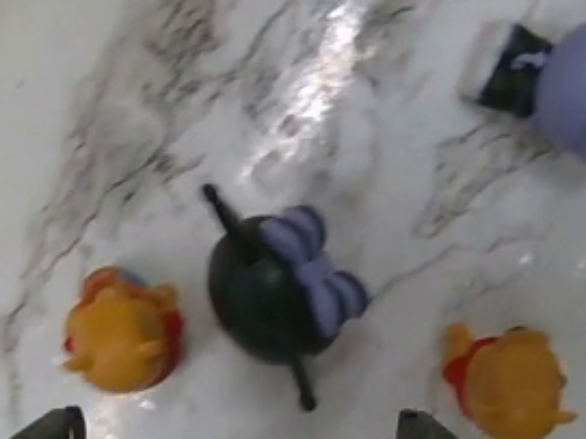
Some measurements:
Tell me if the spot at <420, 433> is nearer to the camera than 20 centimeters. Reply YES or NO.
YES

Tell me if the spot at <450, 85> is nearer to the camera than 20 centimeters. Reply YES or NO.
NO

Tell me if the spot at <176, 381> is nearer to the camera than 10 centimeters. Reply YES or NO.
NO

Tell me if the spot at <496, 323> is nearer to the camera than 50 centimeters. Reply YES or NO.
YES

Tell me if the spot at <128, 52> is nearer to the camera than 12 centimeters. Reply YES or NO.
NO

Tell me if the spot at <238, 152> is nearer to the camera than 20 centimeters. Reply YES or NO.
NO

